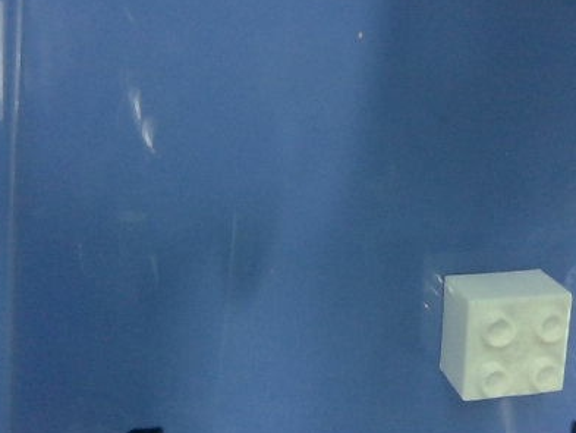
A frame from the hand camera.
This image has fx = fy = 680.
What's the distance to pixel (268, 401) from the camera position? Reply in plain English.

Pixel (268, 401) has a depth from the camera of 20.8 cm.

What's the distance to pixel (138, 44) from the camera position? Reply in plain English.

Pixel (138, 44) has a depth from the camera of 17.2 cm.

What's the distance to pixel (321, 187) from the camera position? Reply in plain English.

Pixel (321, 187) has a depth from the camera of 19.1 cm.

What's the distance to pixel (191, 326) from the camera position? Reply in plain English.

Pixel (191, 326) has a depth from the camera of 19.7 cm.

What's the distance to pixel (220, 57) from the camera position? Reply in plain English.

Pixel (220, 57) has a depth from the camera of 17.6 cm.

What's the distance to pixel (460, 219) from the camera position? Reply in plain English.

Pixel (460, 219) has a depth from the camera of 20.0 cm.

